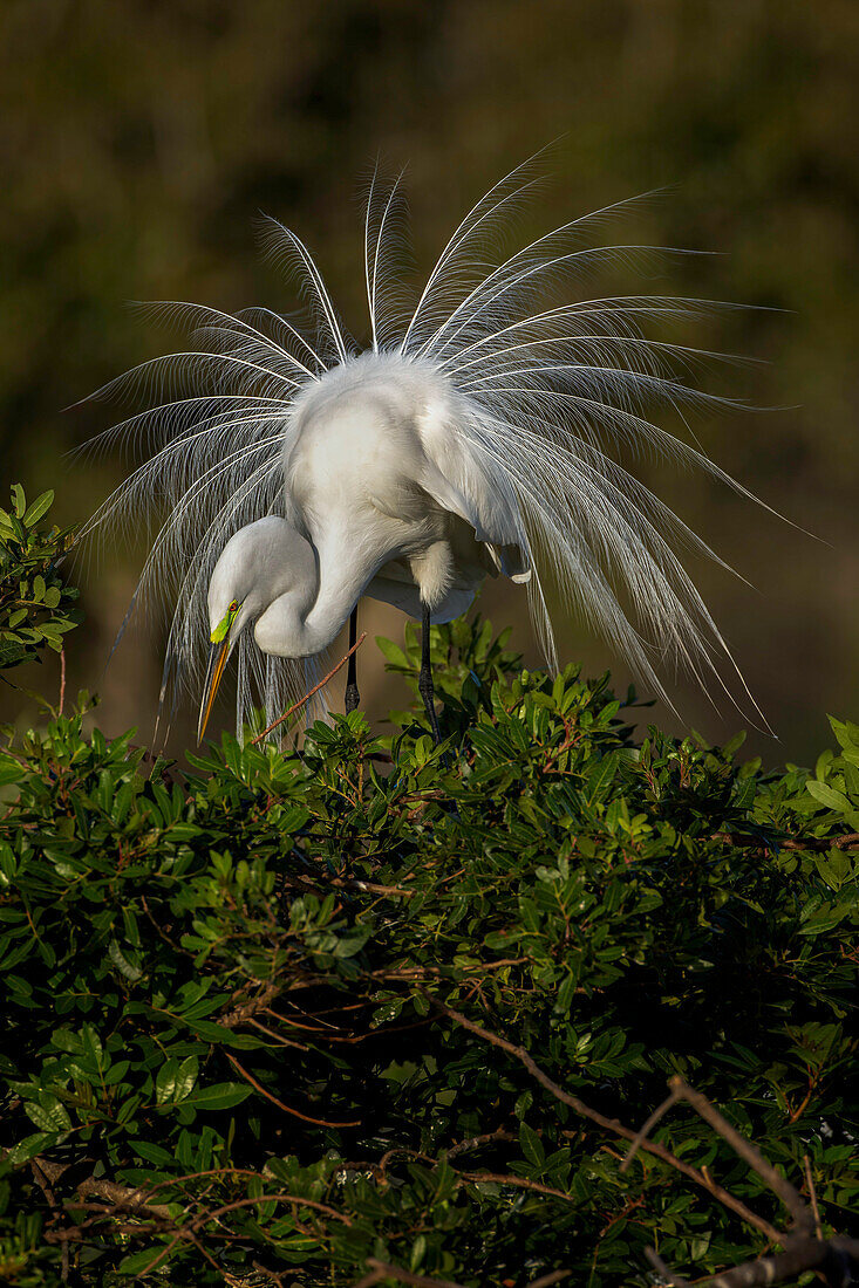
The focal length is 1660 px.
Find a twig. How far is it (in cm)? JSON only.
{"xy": [612, 1121], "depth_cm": 171.7}
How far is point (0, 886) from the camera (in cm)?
175.2
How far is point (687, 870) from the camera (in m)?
1.871
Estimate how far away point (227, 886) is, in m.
1.703
